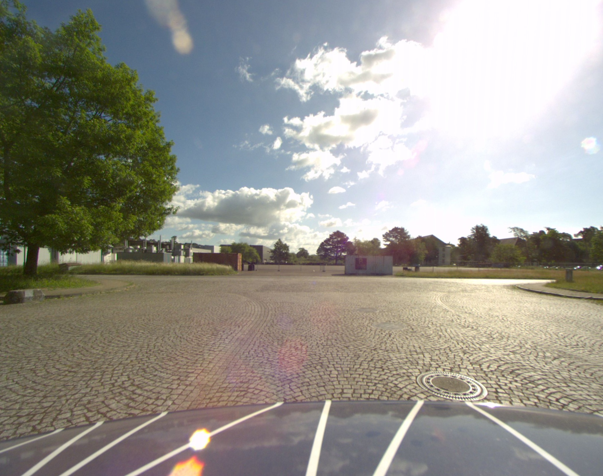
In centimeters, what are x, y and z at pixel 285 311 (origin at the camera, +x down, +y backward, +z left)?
(246, -902, 49)

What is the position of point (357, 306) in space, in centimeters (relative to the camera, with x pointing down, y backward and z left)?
(253, -971, -209)

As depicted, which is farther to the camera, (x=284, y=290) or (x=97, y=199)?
(x=97, y=199)

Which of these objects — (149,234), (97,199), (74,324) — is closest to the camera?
(74,324)

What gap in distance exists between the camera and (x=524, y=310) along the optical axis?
8.19 m

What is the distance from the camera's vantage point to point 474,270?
115 feet

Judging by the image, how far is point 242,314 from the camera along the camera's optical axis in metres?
8.47

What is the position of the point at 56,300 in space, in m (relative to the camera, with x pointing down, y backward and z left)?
(2.35, -10.80, 8.86)

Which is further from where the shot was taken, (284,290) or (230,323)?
(284,290)

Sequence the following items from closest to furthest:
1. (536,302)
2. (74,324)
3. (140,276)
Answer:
(74,324) < (536,302) < (140,276)

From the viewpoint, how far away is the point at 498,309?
28.0 ft

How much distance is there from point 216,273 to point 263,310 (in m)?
24.1

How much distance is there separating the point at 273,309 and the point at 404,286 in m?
11.1

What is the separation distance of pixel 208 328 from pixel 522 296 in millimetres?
13749

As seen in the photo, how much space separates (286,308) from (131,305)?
17.4 ft

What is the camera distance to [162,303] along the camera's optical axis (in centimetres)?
1059

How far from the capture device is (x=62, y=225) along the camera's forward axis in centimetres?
1200

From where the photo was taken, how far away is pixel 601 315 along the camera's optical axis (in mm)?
7303

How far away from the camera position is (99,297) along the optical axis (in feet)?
40.9

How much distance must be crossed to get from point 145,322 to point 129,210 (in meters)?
11.4

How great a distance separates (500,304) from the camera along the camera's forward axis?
9490mm

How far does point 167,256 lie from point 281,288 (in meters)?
29.4
